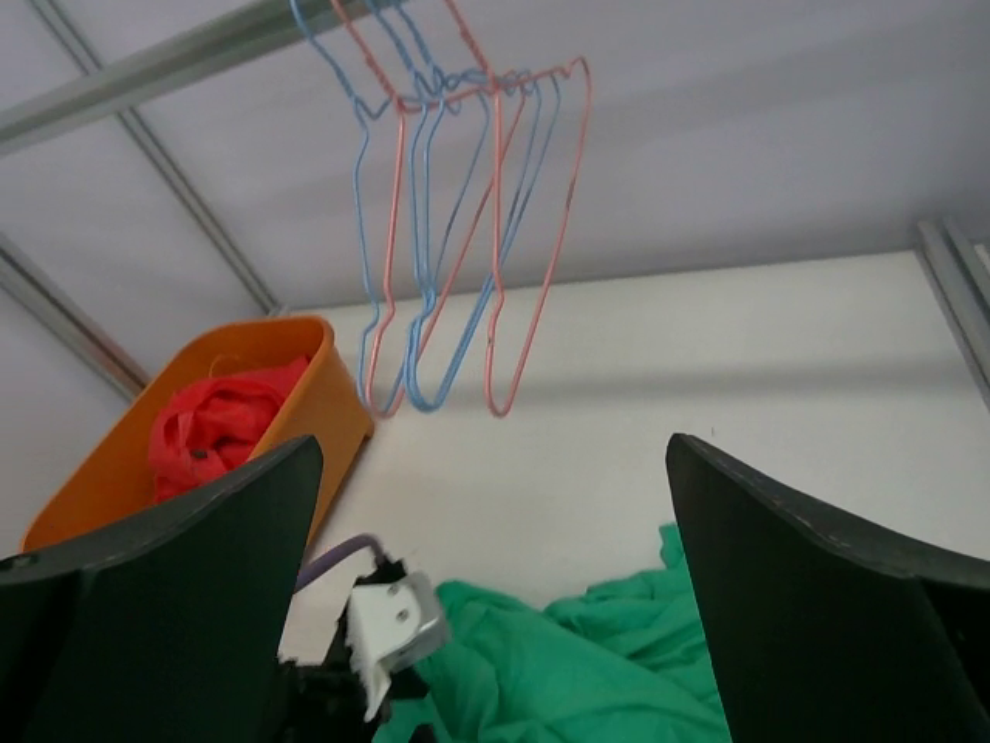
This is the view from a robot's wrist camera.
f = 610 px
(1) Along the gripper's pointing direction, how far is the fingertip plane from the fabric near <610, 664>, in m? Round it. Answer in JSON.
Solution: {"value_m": 0.04}
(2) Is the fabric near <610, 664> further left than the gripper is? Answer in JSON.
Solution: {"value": false}
